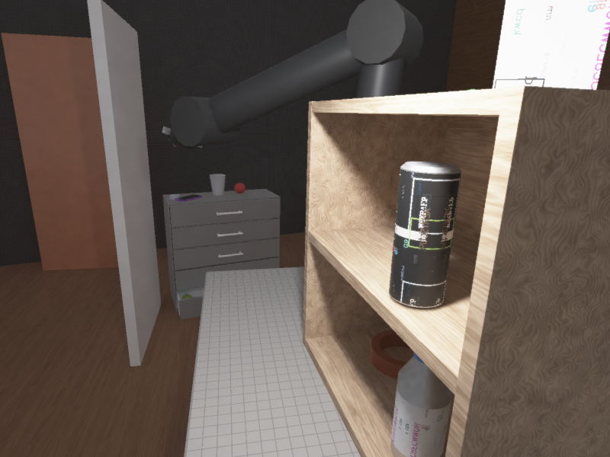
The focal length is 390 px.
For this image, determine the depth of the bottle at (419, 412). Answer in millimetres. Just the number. 399
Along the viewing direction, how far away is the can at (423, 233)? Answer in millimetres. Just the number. 345
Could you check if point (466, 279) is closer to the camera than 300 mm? no
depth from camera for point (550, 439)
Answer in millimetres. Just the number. 300
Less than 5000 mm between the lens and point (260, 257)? yes
